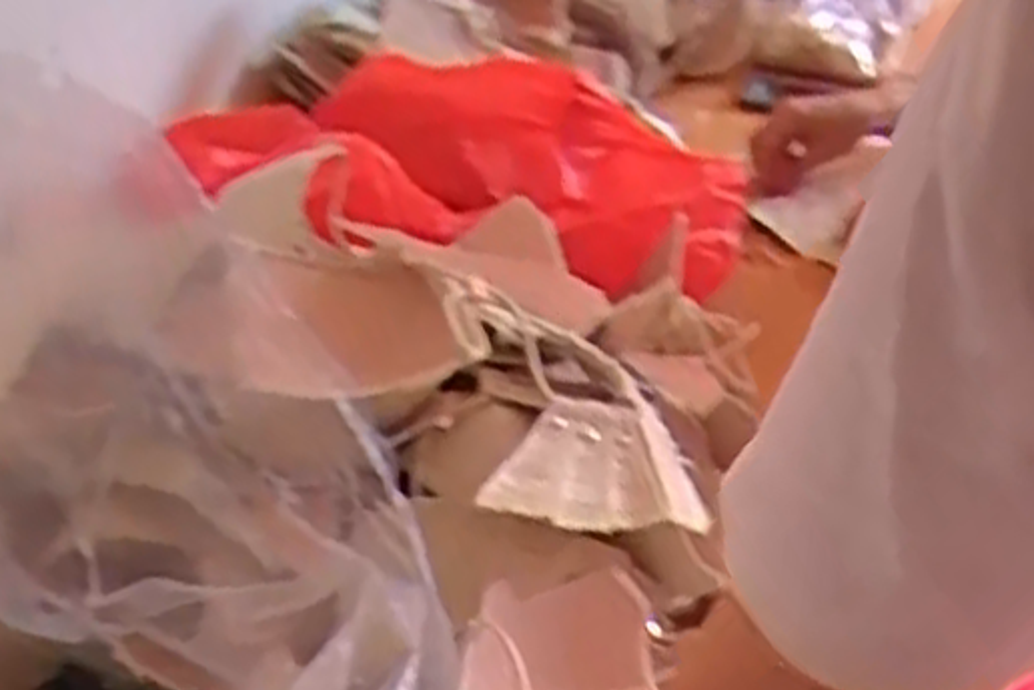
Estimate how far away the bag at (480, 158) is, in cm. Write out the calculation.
Edges: (177, 121), (733, 264)
True size: about 37.6 cm
Apparent size = sqrt((733 - 177)^2 + (264 - 121)^2) = 574 px
Focal length: about 1400 px
Distance = focal length * true size / apparent size = 1400 * 37.6 / 574 = 91.7 cm
